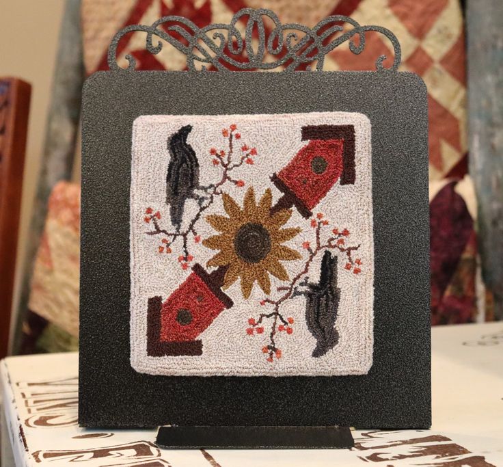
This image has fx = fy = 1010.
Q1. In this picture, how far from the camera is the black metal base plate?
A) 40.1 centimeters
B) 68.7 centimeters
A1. B)

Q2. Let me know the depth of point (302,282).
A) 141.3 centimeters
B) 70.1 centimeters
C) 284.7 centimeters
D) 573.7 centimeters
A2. B)

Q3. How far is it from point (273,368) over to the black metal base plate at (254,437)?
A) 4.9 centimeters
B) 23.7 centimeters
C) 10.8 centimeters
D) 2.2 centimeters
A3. A)

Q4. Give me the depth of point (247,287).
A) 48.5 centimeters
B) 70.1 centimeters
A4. B)

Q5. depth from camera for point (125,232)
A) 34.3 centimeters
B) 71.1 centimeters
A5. B)

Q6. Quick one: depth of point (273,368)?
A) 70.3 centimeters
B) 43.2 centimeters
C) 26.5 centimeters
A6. A)

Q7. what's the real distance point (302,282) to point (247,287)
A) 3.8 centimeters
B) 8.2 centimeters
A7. A)

